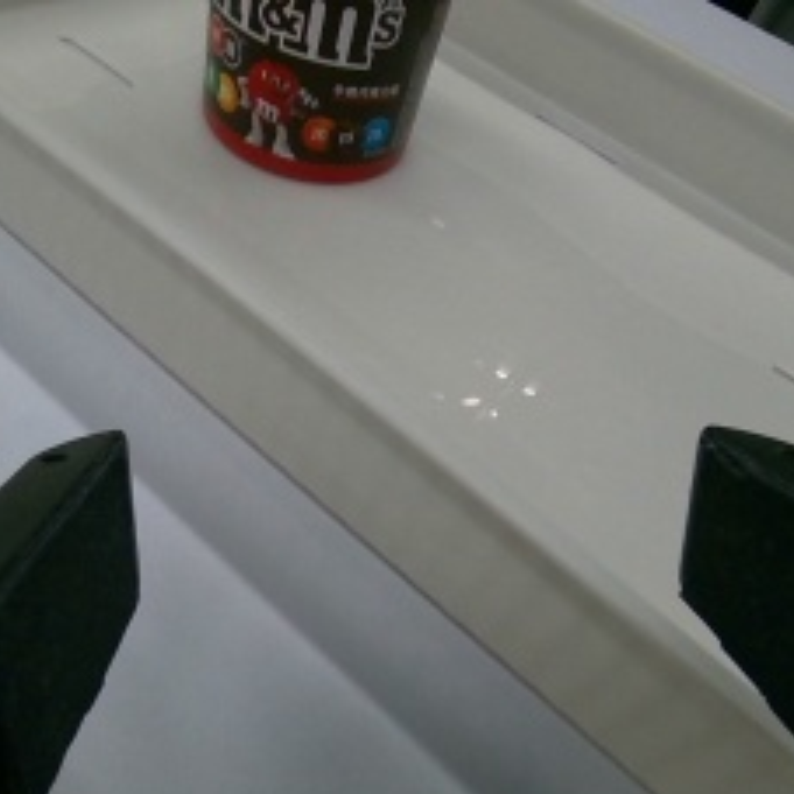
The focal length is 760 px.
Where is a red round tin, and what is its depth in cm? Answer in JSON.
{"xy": [316, 61], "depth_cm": 19.2}
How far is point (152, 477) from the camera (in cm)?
15.7
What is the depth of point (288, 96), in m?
0.20
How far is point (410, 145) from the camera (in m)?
0.25
